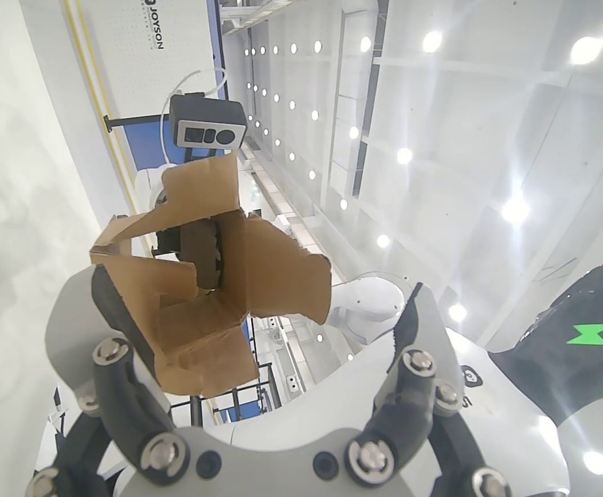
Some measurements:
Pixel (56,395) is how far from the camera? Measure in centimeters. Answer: 92.2 centimeters from the camera.
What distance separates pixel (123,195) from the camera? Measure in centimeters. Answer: That's 268.1 centimeters.
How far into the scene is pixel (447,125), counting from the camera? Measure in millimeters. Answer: The depth is 4443 millimeters.
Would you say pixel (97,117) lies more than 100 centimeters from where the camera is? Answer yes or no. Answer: yes
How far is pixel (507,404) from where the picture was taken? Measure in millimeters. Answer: I'd estimate 328 millimeters.
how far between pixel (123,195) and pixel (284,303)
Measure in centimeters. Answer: Around 317.9 centimeters, point to point.
